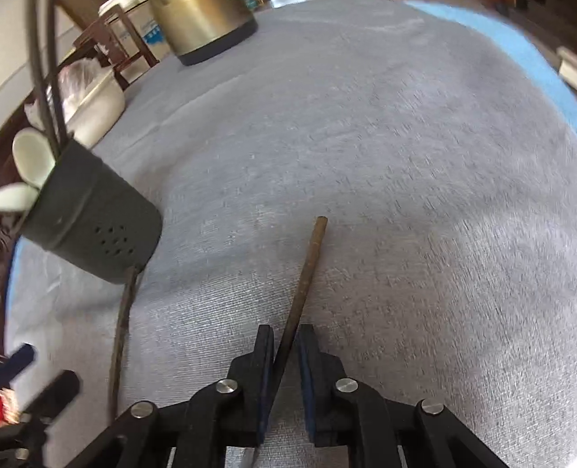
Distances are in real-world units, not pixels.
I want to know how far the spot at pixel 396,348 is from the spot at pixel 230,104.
Approximately 27.1 cm
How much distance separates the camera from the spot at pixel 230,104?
Approximately 26.8 cm
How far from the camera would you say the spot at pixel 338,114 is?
Approximately 20.2 cm
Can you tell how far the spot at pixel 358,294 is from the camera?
Approximately 13.2 cm
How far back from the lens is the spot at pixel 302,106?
Approximately 22.3 cm
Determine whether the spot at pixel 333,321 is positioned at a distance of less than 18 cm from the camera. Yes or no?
Yes
